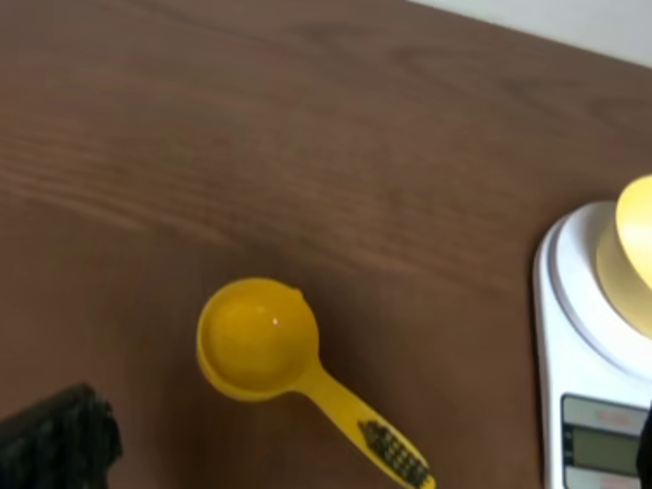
<question>After going 0.09 meters forward, am I still short of the scale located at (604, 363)?
(A) No
(B) Yes</question>
<answer>(B) Yes</answer>
<question>Determine the left-right offset of the scale from the fingertips.
(A) right: 0.139 meters
(B) left: 0.139 meters</question>
<answer>(A) right: 0.139 meters</answer>
<question>Could you tell me how far to the left or right the yellow scoop located at (257, 326) is from the fingers?
(A) right: 0.070 meters
(B) left: 0.070 meters</question>
<answer>(B) left: 0.070 meters</answer>
